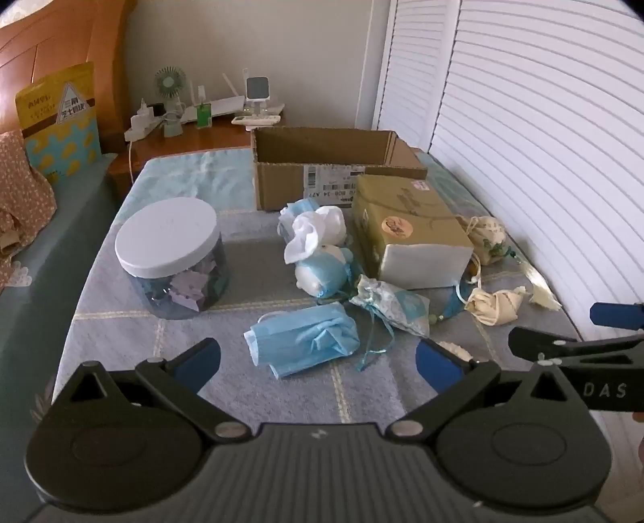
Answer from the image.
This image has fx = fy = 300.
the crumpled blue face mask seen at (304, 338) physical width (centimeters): 4.6
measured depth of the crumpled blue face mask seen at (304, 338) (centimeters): 21.6
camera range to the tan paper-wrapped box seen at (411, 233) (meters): 0.263
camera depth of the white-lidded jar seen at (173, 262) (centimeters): 20.7
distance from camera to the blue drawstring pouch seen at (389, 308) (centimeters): 24.8
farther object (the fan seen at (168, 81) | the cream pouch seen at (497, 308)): fan
